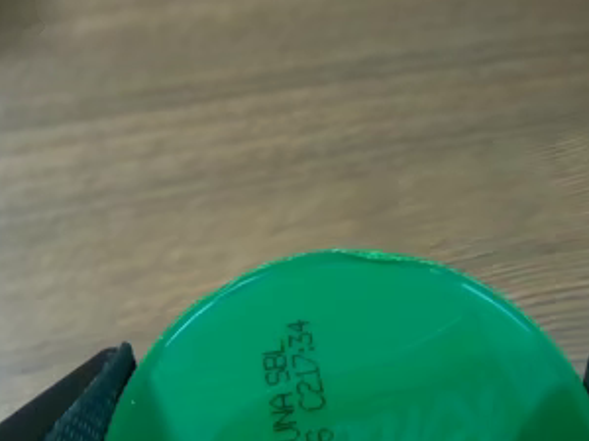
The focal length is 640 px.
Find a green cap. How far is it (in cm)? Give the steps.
Pixel: (352, 383)
Endpoints: (134, 377), (578, 377)
Apparent size = 578 − 134 = 444 px
True size ≈ 5.9 cm
Depth = focal length × true size / apparent size = 640 × 5.9 / 444 = 8.5 cm
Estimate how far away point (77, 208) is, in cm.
23.8
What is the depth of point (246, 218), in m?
0.242
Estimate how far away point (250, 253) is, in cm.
23.4
